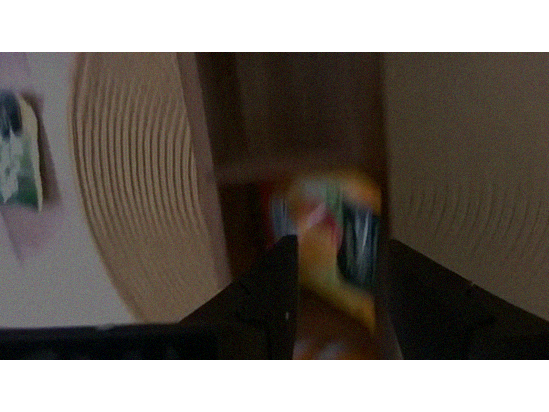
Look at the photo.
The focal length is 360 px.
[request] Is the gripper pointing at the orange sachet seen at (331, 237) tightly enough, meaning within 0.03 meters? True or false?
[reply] true
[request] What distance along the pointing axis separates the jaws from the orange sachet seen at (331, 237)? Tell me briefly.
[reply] Around 0.032 meters forward.
